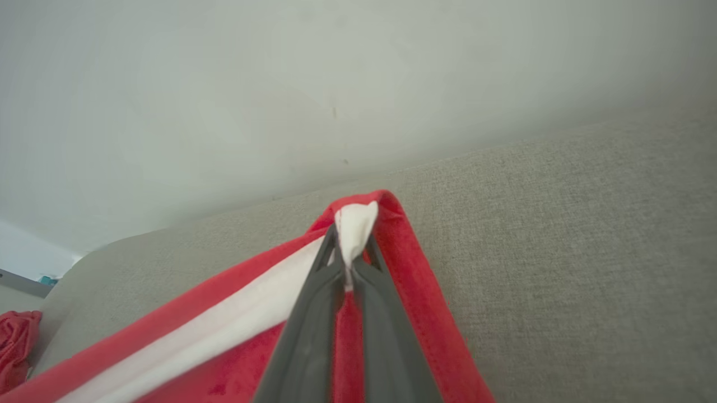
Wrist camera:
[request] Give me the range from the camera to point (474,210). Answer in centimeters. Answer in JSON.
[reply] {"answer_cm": 20.3}
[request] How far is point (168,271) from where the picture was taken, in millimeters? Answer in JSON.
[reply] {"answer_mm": 298}
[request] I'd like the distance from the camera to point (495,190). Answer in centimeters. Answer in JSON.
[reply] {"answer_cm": 20.9}
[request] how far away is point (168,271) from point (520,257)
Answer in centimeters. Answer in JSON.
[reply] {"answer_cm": 33.6}
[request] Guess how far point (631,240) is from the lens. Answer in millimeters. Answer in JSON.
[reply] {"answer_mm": 150}
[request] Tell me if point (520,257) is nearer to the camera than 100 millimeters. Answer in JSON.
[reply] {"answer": false}
